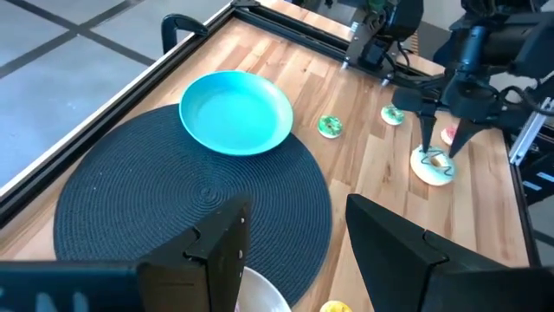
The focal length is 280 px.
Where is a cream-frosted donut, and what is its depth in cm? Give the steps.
Pixel: (434, 167)
Edge pixels: (416, 148), (449, 181)
Span in pixels = sqrt((449 - 416)**2 + (181 - 148)**2) = 47 px
True span ~ 8.6 cm
Distance from the camera = focal length * true span / span in pixels = 280 * 8.6 / 47 = 51.2 cm
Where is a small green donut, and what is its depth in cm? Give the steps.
Pixel: (330, 126)
Edge pixels: (318, 126), (342, 126)
Span in pixels = 342 - 318 = 24 px
True span ~ 5.0 cm
Distance from the camera = focal length * true span / span in pixels = 280 * 5.0 / 24 = 58.3 cm
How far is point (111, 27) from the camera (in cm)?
198.6
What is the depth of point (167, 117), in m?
0.493
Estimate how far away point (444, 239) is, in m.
0.072
